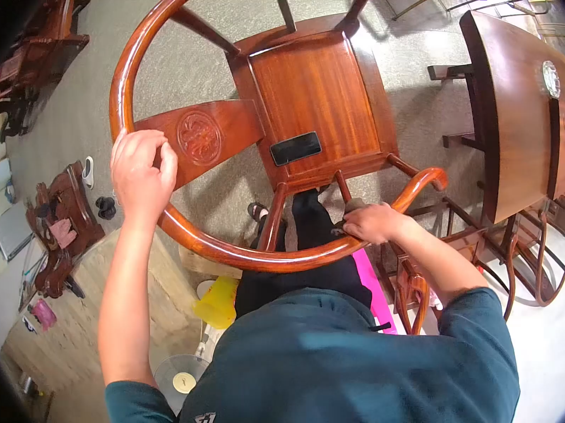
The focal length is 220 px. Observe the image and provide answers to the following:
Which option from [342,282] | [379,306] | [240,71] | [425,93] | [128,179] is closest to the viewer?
[128,179]

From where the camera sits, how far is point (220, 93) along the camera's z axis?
105.1cm

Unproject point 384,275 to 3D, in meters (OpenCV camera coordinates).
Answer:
(0.716, 0.458, 1.380)

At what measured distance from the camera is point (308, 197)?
3.828ft

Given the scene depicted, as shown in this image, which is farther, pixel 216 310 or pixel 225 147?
pixel 216 310

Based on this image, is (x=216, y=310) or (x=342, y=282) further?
(x=216, y=310)

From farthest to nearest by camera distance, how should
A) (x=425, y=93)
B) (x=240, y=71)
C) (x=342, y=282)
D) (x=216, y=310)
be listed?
(x=216, y=310) > (x=425, y=93) > (x=240, y=71) > (x=342, y=282)

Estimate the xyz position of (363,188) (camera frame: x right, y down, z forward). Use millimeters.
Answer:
(486, -140, 1244)

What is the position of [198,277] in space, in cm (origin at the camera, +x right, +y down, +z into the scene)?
(-71.5, 54.8, 168.9)

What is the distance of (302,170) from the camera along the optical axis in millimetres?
747

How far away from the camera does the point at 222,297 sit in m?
1.262

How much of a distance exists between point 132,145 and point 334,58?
2.129ft

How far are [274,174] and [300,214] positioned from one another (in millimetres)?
315

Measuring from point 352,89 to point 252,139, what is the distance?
37.4 cm

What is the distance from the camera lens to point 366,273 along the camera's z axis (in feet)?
3.203

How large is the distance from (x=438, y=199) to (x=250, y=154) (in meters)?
1.311

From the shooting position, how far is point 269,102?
0.657 m

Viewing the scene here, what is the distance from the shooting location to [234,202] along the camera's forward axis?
4.384ft

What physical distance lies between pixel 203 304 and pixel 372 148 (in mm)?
1342

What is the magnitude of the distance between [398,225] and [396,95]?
3.311 feet

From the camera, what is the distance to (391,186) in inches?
48.81

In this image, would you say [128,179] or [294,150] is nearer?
[128,179]

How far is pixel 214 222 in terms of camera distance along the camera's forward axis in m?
1.437
